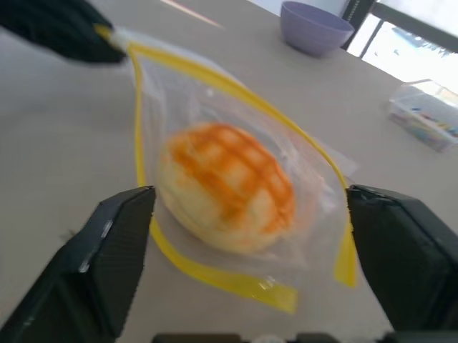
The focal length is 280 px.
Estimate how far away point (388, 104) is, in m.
0.399
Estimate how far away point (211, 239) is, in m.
0.146
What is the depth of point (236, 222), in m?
0.142
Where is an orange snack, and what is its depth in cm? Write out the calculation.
Pixel: (225, 187)
Edge pixels: (184, 130), (266, 247)
Apparent size = sqrt((266 - 184)^2 + (247 - 130)^2) = 143 px
Real size ≈ 8.0 cm
Depth = focal length * real size / apparent size = 280 * 8.0 / 143 = 15.7 cm
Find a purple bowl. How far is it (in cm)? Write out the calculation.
Pixel: (312, 30)
Edge pixels: (280, 17), (343, 43)
Apparent size = sqrt((343 - 280)^2 + (43 - 17)^2) = 68 px
Real size ≈ 11.2 cm
Depth = focal length * real size / apparent size = 280 * 11.2 / 68 = 46.1 cm
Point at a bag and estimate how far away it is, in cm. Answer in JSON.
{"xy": [252, 214], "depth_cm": 14.4}
